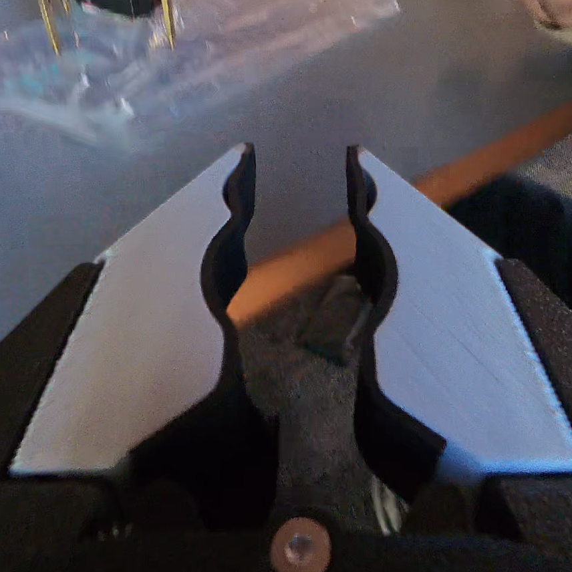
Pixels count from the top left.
Input: How far do you reckon the spot at (559, 188) is from the spot at (365, 162)?
[A] 2565 millimetres
[B] 7184 millimetres
[C] 4293 millimetres
[D] 1533 millimetres
Output: [D] 1533 millimetres
Input: Is the spot at (37, 53) less than 200 millimetres out from the lens?
[A] Yes
[B] No
Output: [B] No
Input: The spot at (388, 256) — depth?
[A] 52 millimetres
[B] 96 millimetres
Output: [B] 96 millimetres
Input: how much farther is the spot at (559, 188) compared to the spot at (538, 321)
[A] 426 millimetres
[B] 2412 millimetres
[C] 1354 millimetres
[D] 760 millimetres
Output: [C] 1354 millimetres
Input: Find the distance between the spot at (160, 266) and the camera.
[A] 94 millimetres
[B] 187 millimetres
[C] 47 millimetres
Output: [A] 94 millimetres
Input: how far between the spot at (160, 266) and the spot at (538, 321)
[A] 33 millimetres
[B] 215 millimetres
[C] 62 millimetres
[D] 115 millimetres
Output: [C] 62 millimetres
Input: Please tell me the depth of the spot at (365, 162) as seen from the camera.
[A] 122 millimetres
[B] 252 millimetres
[C] 28 millimetres
[D] 59 millimetres
Output: [A] 122 millimetres
Input: Report the point-to-point distance between the spot at (37, 53) and the spot at (388, 256).
[A] 310 millimetres
[B] 162 millimetres
[C] 594 millimetres
[D] 1136 millimetres
Output: [A] 310 millimetres
